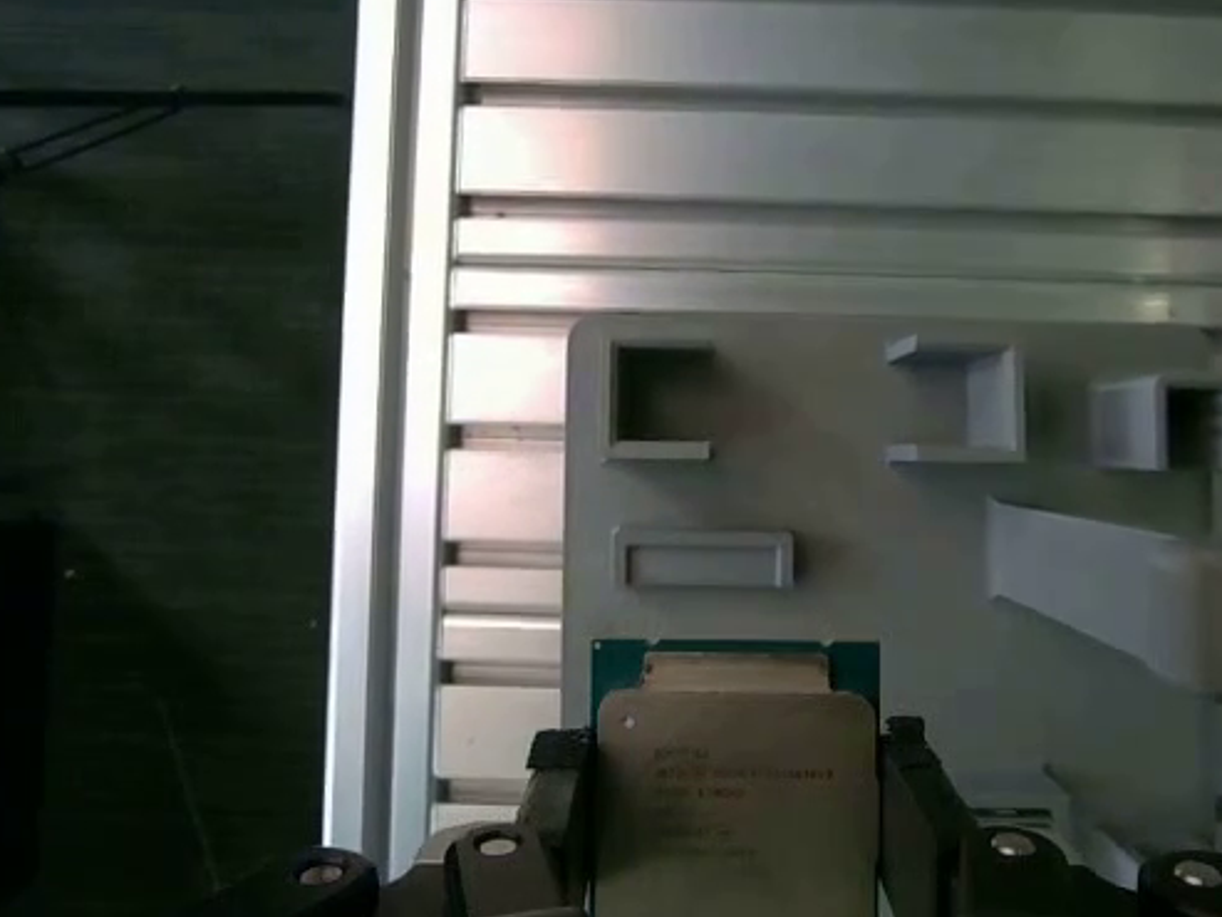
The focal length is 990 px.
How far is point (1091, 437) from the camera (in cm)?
33.0
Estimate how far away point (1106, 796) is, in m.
0.324
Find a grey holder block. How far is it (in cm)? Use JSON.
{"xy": [1215, 618], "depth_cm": 18.9}
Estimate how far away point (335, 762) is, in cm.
33.2
